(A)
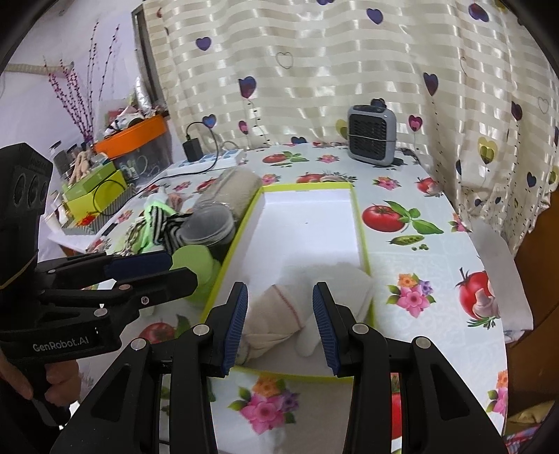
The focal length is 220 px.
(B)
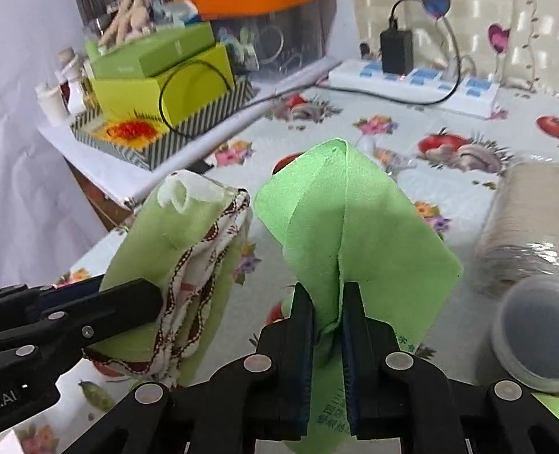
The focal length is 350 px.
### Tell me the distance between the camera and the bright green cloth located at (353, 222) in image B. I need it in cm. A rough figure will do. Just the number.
12

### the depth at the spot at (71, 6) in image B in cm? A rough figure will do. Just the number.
72

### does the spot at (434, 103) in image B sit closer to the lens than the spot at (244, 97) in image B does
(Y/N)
Y

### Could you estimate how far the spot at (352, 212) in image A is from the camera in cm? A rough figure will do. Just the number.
31

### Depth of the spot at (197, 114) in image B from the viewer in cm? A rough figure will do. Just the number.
48

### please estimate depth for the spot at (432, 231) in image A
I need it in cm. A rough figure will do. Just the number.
25

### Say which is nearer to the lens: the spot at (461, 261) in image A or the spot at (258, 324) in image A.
spot at (258, 324) in image A

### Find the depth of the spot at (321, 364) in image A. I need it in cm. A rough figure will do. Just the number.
16

